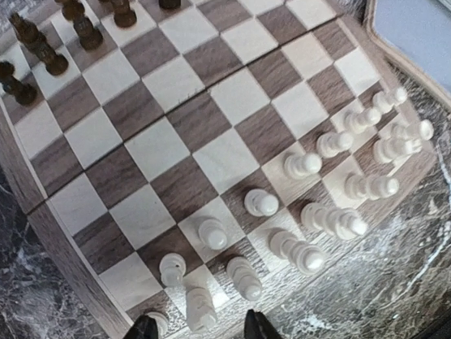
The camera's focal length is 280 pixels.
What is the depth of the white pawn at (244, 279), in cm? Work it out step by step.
True span ≈ 1.3 cm
Opposite edges: (234, 285), (256, 273)
Apparent span = √((256 - 234)² + (285 - 273)²) = 25 px
Distance = focal length · true span / apparent span = 280 · 1.3 / 25 = 14.6 cm
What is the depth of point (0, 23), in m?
0.194
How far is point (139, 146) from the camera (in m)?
0.166
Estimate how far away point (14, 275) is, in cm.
18.5
